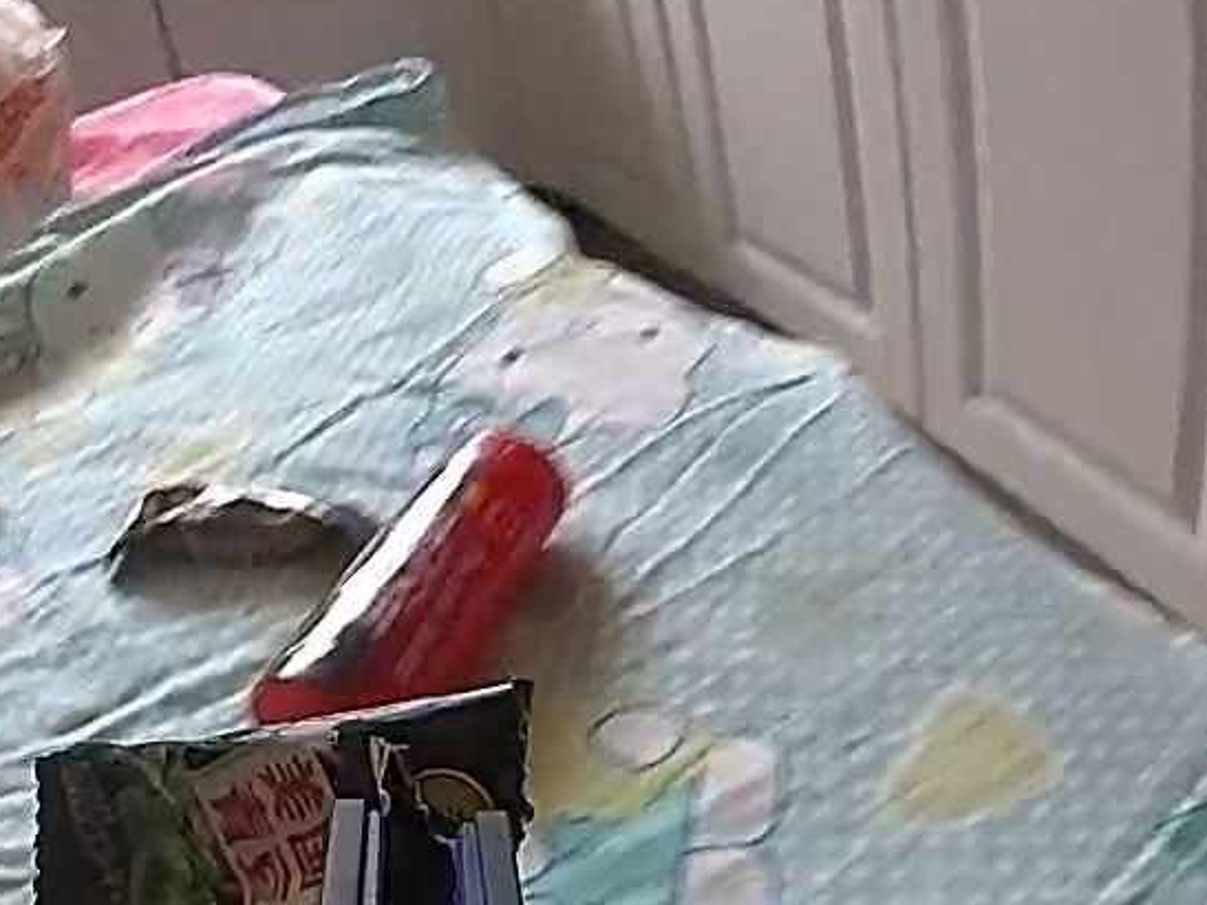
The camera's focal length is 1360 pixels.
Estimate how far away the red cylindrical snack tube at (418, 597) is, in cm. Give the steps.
Real size ≈ 3.5 cm
Endpoints: (363, 554), (491, 656)
Size in pixels = √((491 - 363)² + (656 - 554)²) = 164 px
Depth = focal length · real size / size in pixels = 1360 · 3.5 / 164 = 29.0 cm
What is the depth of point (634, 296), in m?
0.41
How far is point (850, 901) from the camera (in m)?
0.22
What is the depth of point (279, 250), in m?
0.50
